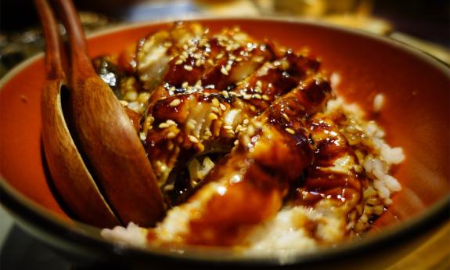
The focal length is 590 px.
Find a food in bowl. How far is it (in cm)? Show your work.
Position in the image: (249, 142)
Endpoints: (94, 60), (380, 213)
Size in pixels = sqrt((380 - 94)**2 + (213 - 60)**2) = 324 px
True size ~ 12.3 cm
Depth = focal length * true size / size in pixels = 590 * 12.3 / 324 = 22.4 cm
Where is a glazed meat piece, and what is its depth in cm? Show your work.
Position in the image: (249, 174)
Endpoints: (186, 243), (329, 84)
Size in pixels = sqrt((329 - 186)**2 + (243 - 84)**2) = 214 px
True size ~ 7.3 cm
Depth = focal length * true size / size in pixels = 590 * 7.3 / 214 = 20.1 cm
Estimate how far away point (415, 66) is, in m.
0.27
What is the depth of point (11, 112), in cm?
24.8
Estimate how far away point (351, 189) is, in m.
0.22
